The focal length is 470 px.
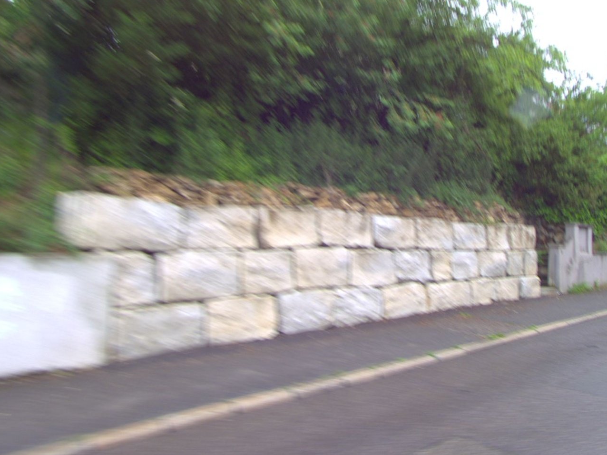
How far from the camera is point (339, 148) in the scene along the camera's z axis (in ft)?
34.0

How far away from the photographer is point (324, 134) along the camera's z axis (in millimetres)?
10134

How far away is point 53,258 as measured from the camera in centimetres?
567

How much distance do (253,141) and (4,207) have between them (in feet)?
14.5

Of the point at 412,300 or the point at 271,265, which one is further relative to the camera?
the point at 412,300

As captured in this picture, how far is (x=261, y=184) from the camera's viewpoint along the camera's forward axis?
329 inches

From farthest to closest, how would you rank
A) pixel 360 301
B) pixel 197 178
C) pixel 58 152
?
pixel 360 301
pixel 197 178
pixel 58 152

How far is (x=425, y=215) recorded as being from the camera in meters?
11.0

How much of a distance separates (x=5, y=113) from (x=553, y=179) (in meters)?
16.1

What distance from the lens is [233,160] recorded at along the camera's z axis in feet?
28.6

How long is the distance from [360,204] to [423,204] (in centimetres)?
162

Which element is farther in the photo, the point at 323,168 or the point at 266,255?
the point at 323,168

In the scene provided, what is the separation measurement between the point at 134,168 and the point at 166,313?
2.58 m

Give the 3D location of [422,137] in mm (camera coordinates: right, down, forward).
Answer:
(3407, -2475, 13327)

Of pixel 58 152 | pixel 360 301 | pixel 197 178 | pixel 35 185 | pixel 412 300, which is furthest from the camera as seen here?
pixel 412 300

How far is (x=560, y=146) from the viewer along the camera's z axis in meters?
16.2

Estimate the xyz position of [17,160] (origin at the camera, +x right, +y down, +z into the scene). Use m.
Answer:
(-4.04, -0.91, 6.98)

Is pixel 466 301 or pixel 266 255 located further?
pixel 466 301

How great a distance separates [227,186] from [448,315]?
5.09 meters

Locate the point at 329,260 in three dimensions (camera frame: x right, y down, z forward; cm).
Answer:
(48, 57, 846)

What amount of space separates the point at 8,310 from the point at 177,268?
6.51 feet

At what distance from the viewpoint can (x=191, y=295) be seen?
6.74 meters

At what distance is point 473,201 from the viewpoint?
39.4 feet
